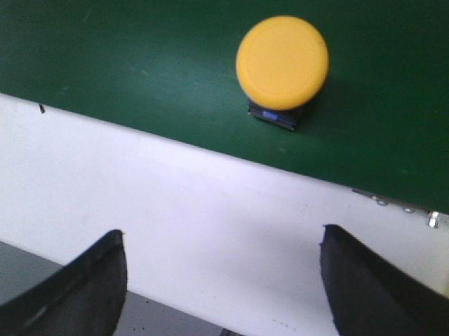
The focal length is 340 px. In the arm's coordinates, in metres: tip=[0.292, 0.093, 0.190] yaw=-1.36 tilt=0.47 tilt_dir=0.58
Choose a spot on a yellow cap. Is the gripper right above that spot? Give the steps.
Yellow cap: pixel (283, 56)
Spot straight below the gripper: (266, 212)
Gap right in the image ≈ 0.018 m
Gap up in the image ≈ 0.077 m
Image right, in the arm's axes = (cos(yaw), sin(yaw)) = (cos(-1.36), sin(-1.36)) = (0.209, -0.978)
Image up, in the arm's axes = (-sin(yaw), cos(yaw)) = (0.978, 0.209)
Move = gap right × image right + gap up × image up = 0.018 × (0.209, -0.978) + 0.077 × (0.978, 0.209) = (0.079, -0.002) m
Goal = tip + move = (0.292, 0.093) + (0.079, -0.002) = (0.371, 0.091) m
Length of the move = √(0.079² + (-0.002)²) = 0.079 m
Lined up (within 0.02 m)? 0.079 ≥ 0.02, so no
